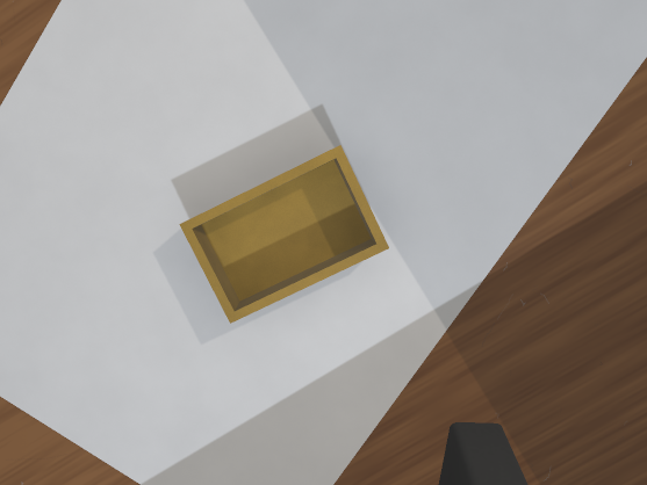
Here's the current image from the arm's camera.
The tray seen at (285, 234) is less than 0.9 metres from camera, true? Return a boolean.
True
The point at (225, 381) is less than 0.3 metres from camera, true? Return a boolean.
False
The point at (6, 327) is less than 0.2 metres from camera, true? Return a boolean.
False
